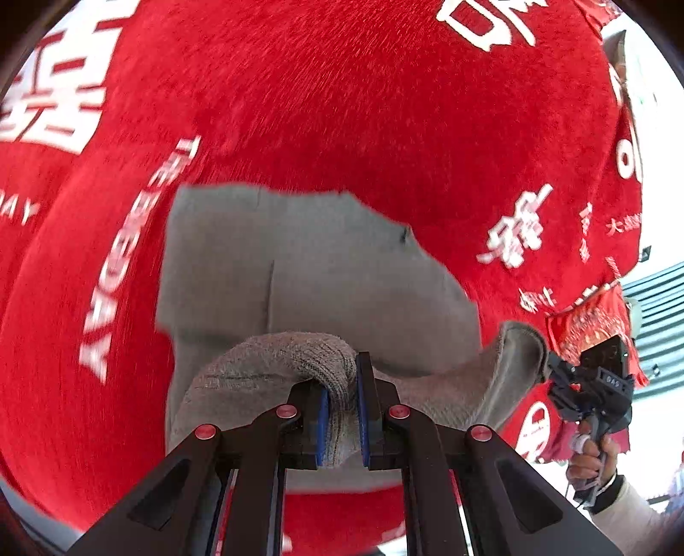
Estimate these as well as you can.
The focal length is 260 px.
Prompt: Roughly how far is the grey garment at pixel x=308, y=265 from the red cloth at pixel x=342, y=94 in the actual scene?
Response: That's roughly 22.0 cm.

Prompt: Roughly how far is the surface at x=428, y=297 from the surface at x=175, y=175 in the actual scene?
Response: That's roughly 40.5 cm.

Prompt: Roughly how far is the surface at x=347, y=164 from the surface at x=409, y=118 in the actual scene?
Response: That's roughly 11.2 cm.

Prompt: Roughly how far is the surface at x=205, y=440 from the surface at x=245, y=414 in the actual scene?
Response: That's roughly 6.4 cm.

